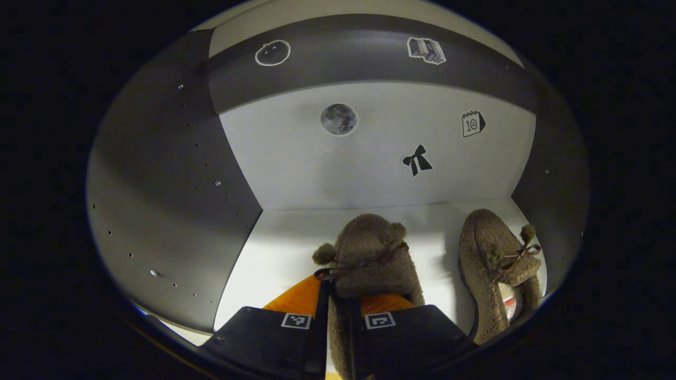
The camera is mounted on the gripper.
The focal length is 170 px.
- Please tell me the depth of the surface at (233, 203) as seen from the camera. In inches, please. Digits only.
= 8.3
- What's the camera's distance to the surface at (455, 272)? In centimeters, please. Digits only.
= 14.3
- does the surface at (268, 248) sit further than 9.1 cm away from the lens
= Yes
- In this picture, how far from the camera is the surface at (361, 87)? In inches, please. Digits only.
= 5.4
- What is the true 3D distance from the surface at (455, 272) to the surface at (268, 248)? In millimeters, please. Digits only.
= 252
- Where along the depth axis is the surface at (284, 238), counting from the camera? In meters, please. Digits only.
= 0.231
